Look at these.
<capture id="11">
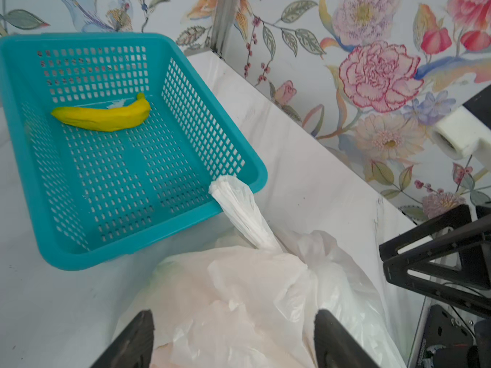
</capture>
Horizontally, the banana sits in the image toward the left.
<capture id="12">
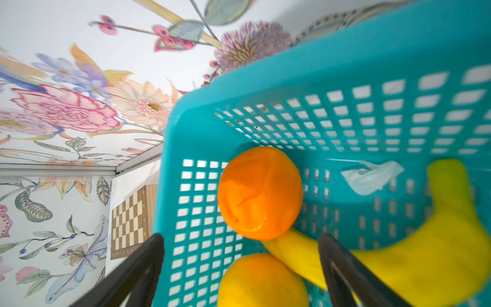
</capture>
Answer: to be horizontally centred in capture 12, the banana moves left.
